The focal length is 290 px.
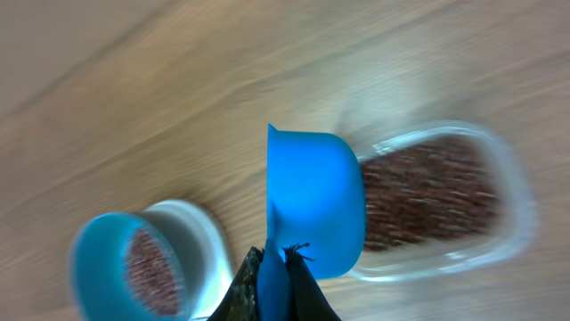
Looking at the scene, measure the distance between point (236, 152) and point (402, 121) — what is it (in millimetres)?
200

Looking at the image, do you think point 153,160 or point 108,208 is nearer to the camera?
point 153,160

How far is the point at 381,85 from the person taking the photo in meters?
0.306

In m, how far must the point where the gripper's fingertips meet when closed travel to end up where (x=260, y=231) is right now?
0.278

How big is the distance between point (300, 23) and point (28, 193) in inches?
22.57

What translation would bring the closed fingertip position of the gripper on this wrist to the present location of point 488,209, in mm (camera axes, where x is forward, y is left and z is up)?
(143, -172, -8)

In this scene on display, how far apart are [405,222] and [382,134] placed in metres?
0.094

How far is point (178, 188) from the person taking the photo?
408mm

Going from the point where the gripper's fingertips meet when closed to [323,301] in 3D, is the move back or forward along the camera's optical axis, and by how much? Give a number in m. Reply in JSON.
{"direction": "back", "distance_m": 0.033}

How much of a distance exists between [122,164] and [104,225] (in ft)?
0.417

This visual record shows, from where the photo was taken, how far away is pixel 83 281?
13.77 inches

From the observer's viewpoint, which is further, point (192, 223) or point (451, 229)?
point (192, 223)

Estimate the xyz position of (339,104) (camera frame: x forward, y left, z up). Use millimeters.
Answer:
(323, -64, 61)

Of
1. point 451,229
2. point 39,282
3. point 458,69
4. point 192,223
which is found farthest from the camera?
point 39,282

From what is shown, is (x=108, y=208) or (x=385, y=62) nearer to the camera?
(x=385, y=62)

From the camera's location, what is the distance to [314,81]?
332 mm

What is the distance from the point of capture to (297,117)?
0.341 meters

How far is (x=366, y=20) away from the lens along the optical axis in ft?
1.012

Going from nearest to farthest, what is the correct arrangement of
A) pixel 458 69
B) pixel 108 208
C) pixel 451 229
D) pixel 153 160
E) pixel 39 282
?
pixel 451 229
pixel 458 69
pixel 153 160
pixel 108 208
pixel 39 282

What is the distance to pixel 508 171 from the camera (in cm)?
27.0

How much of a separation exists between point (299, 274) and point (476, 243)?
0.288m

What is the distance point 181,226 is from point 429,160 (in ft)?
0.912

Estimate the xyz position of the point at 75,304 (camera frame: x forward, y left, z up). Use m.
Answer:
(0.498, 0.361, -0.253)

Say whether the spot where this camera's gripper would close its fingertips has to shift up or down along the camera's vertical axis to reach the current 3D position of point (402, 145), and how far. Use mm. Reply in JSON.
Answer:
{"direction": "up", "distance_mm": 47}

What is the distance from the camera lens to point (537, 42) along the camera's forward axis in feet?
0.844

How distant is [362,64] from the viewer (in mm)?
312

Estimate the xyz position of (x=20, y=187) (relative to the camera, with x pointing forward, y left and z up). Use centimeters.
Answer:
(54.0, 49.5, -5.4)
